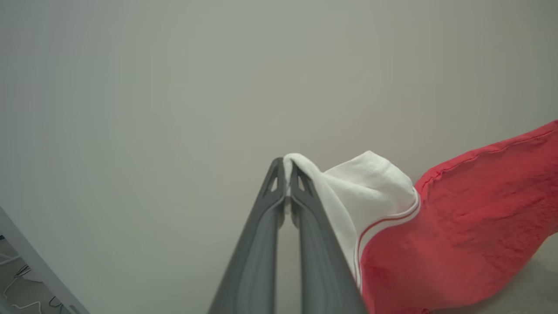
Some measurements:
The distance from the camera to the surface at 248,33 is 33 centimeters.
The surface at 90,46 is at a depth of 30 centimeters.
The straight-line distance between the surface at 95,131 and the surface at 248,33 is 28 centimeters.
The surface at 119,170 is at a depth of 34 centimeters.
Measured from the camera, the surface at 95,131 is 31 centimeters away.
